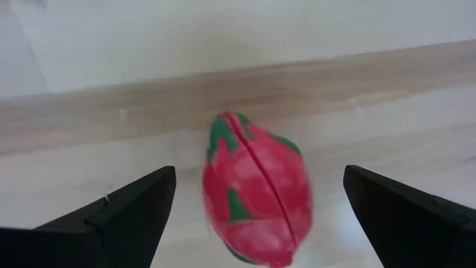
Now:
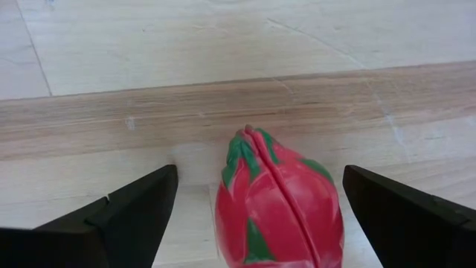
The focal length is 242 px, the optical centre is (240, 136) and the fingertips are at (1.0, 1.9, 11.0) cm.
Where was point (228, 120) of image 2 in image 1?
[210, 107]
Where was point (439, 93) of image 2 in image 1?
[394, 76]
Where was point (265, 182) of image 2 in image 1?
[242, 155]
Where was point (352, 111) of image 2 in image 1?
[319, 94]
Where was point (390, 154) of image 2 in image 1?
[354, 131]
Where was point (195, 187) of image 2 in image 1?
[186, 170]
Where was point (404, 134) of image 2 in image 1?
[365, 113]
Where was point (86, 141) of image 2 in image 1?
[83, 133]
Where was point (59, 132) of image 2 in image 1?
[58, 125]
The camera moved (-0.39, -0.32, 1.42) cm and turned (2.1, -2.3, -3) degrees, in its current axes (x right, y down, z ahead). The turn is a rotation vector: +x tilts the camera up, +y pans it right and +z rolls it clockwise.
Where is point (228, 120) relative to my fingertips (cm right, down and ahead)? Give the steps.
Same point in image 1: (210, 107)
Lens distortion: small
With the camera's turn undone = (210, 107) rotated by (-2.1, 2.3, 3) degrees = (221, 115)
Parallax in x = 221 − 228 = -7 px, too small to triangulate
Depth by eye ≈ 10.2 cm
Right of the camera = (x − centre x) × depth / focal length = (228 − 240) × 10.2 / 242 = -0.5 cm
Down from the camera = (y − centre y) × depth / focal length = (120 − 136) × 10.2 / 242 = -0.7 cm
From the fingertips = (right, down, depth) − fingertips = (-0.5, -0.7, 10.2) − (1.0, 1.9, 11.0) = (-1.5, -2.6, -0.8) cm
If I closed now, would that point be between the fingertips? no
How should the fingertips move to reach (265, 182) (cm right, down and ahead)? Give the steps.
Same point in image 1: (242, 155)
Lens distortion: small
With the camera's turn undone = (242, 155) rotated by (-2.1, 2.3, 3) degrees = (251, 164)
Parallax in y = 164 − 182 = -18 px
Pixels from centre = 164 − 136 = 28 px
Depth = (focal length × move down − pixels from centre × move ahead) / parallax = (242 × (-0.32) − 28 × 1.42) / (-18) = (-77.44 − 39.76) / (-18) = -117.2 / (-18) = 6.5 cm
Right of the camera = (x − centre x) × depth / focal length = (265 − 240) × 6.5 / 242 = 0.7 cm
Down from the camera = (y − centre y) × depth / focal length = (182 − 136) × 6.5 / 242 = 1.2 cm
From the fingertips = (right, down, depth) − fingertips = (0.7, 1.2, 6.5) − (1.0, 1.9, 11.0) = (-0.3, -0.7, -4.5) cm
If I closed now, would that point be between the fingertips? no
